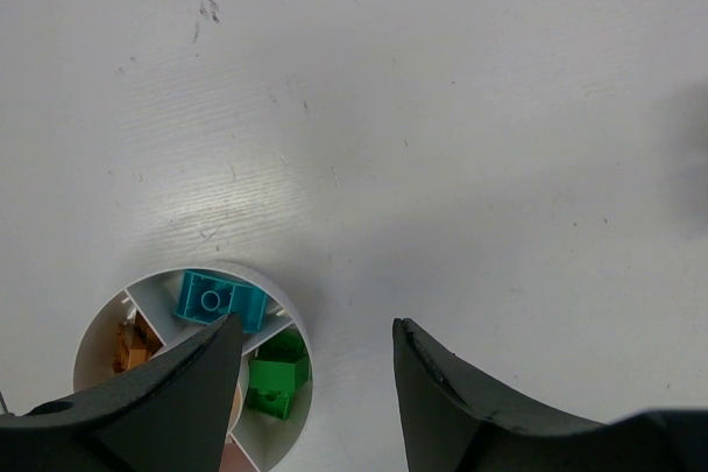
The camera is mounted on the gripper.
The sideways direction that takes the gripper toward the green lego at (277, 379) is left.
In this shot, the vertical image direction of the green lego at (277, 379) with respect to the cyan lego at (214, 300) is down.
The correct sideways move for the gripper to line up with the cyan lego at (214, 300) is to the left.
